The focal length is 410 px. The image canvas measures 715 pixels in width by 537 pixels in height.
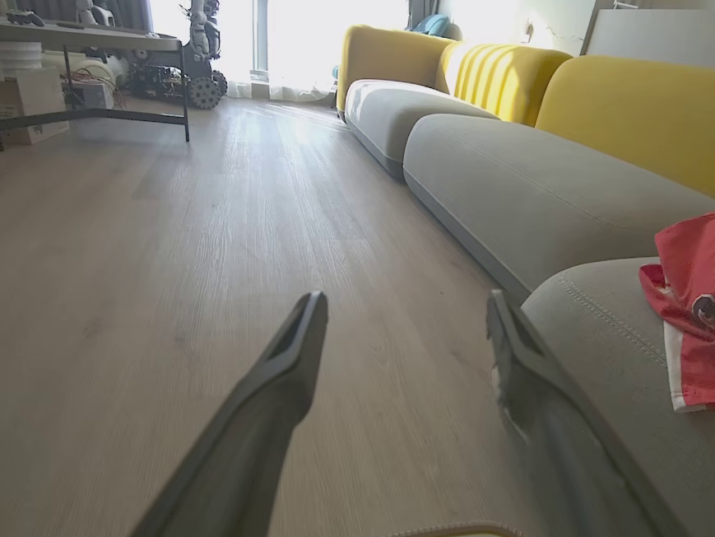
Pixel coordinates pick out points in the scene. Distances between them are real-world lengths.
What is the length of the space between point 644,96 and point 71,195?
6.545 feet

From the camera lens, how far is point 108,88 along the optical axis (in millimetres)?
2528

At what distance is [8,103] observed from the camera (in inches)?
71.18

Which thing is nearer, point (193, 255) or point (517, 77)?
point (193, 255)

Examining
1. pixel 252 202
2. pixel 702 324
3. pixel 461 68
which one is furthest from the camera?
pixel 461 68

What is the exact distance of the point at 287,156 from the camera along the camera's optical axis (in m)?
2.193

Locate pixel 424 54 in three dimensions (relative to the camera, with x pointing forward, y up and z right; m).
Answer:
(2.783, 1.523, 0.466)

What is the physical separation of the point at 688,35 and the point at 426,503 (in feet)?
6.179

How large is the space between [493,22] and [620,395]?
10.171 feet

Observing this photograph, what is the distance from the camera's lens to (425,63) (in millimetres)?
2805

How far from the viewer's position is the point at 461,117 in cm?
158.9

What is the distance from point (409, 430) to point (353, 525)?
0.185 meters

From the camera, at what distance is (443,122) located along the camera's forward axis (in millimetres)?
1520

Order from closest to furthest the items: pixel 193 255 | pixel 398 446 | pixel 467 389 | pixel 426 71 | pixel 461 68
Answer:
pixel 398 446, pixel 467 389, pixel 193 255, pixel 461 68, pixel 426 71

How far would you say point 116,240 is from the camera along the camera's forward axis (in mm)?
1243

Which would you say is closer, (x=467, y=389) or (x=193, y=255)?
(x=467, y=389)

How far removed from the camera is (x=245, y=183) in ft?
5.761

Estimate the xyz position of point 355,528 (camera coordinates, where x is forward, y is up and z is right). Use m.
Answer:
(0.564, -0.356, -0.002)

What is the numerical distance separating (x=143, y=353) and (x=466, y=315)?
712 millimetres

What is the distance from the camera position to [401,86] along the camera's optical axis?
2314mm

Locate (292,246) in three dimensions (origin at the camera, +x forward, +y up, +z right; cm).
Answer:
(128.5, 6.8, -19.7)

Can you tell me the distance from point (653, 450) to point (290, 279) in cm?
90.1

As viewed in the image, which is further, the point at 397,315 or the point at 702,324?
the point at 397,315
